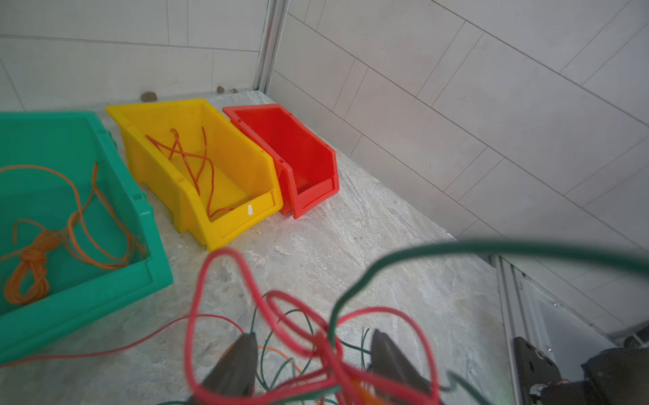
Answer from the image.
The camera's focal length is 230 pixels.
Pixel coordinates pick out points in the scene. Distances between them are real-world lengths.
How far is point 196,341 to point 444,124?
about 53.9 cm
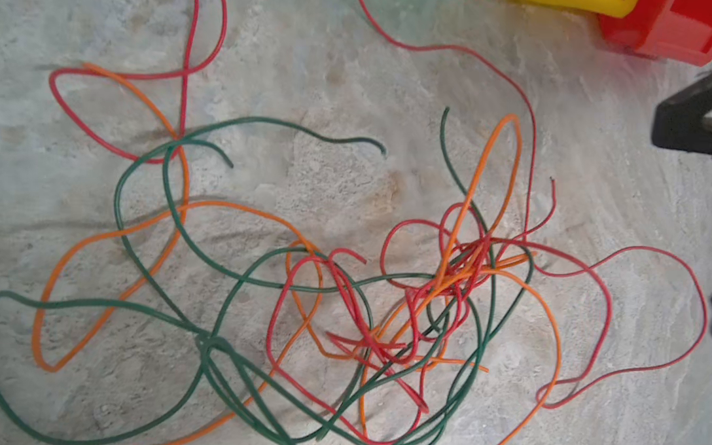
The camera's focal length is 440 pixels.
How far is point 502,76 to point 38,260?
about 27.1 cm
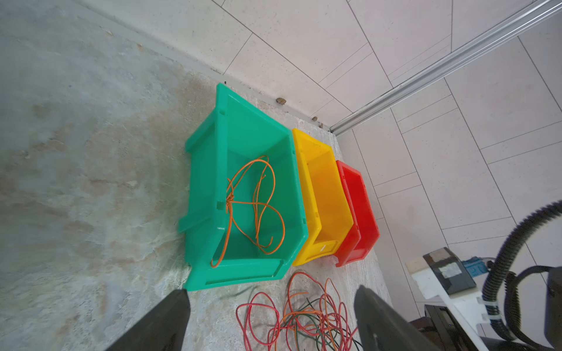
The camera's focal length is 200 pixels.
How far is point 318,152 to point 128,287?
about 31.0 cm
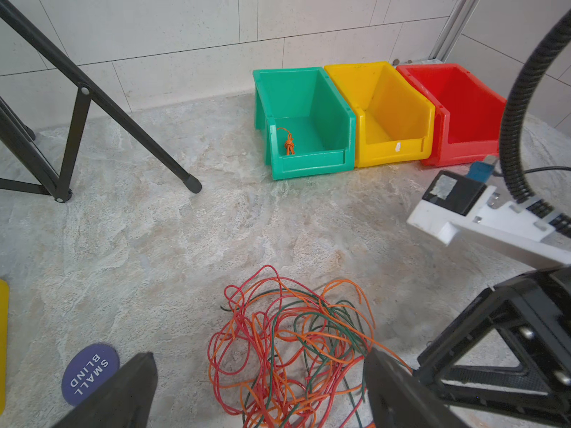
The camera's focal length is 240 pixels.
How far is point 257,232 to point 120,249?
about 16.9 cm
